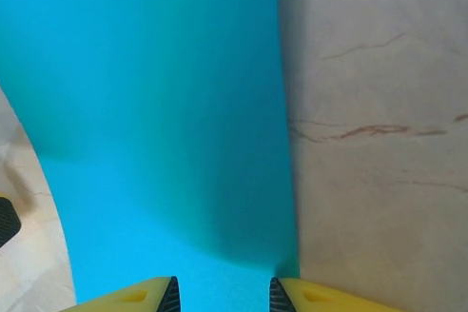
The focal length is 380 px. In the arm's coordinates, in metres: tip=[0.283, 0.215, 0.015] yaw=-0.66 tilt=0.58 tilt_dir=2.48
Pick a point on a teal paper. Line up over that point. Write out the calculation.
Teal paper: at (126, 39)
Going straight down, the gripper lands at: (240, 277)
Offset right in the image ≈ -0.030 m
Offset up in the image ≈ 0.059 m
Image right, in the arm's axes = (cos(yaw), sin(yaw)) = (cos(-0.66), sin(-0.66)) = (0.790, -0.613)
Image up, in the arm's axes = (-sin(yaw), cos(yaw)) = (0.613, 0.790)
Move = offset right · image right + offset up · image up = -0.030 · (0.790, -0.613) + 0.059 · (0.613, 0.790) = (0.012, 0.065) m
Goal = tip + move = (0.283, 0.215) + (0.012, 0.065) = (0.295, 0.280) m
Distance to move = √(0.012² + 0.065²) = 0.066 m
Lined up already (within 0.02 m)? 0.066 ≥ 0.02, so no
